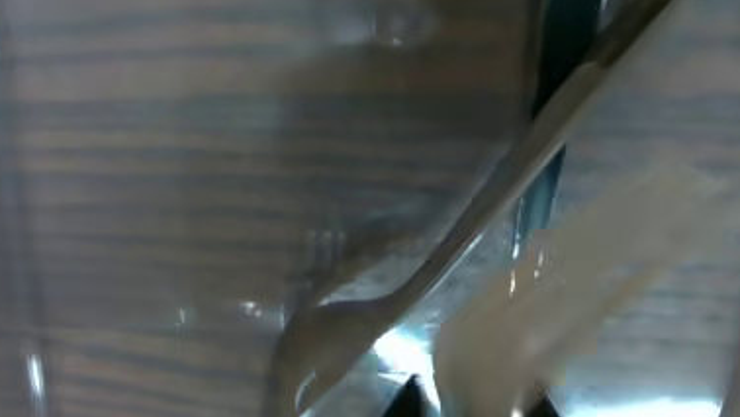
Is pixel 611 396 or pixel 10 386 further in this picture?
pixel 10 386

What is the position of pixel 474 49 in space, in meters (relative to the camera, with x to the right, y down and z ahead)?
(0.020, -0.030, 0.118)

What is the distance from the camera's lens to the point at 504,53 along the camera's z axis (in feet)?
0.39

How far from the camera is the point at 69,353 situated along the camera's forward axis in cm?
16.6

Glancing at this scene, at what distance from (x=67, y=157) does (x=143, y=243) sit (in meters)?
0.02

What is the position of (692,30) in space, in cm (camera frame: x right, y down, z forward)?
(6.0, -3.3, 10.9)

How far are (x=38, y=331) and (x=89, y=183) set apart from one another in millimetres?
43

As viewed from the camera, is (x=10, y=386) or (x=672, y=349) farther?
(x=10, y=386)

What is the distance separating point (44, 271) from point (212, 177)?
0.05 m

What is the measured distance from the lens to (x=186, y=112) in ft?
0.44

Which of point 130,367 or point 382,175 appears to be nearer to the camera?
point 382,175

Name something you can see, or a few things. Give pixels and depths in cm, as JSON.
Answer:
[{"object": "metal fork", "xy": [433, 265], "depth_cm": 13.6}]

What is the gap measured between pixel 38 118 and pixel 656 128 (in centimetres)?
12.6

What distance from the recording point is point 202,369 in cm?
16.1

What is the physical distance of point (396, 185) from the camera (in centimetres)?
13.3

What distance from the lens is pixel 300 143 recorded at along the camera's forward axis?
133 mm

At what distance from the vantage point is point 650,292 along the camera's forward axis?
0.13 m

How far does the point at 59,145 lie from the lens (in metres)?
0.14
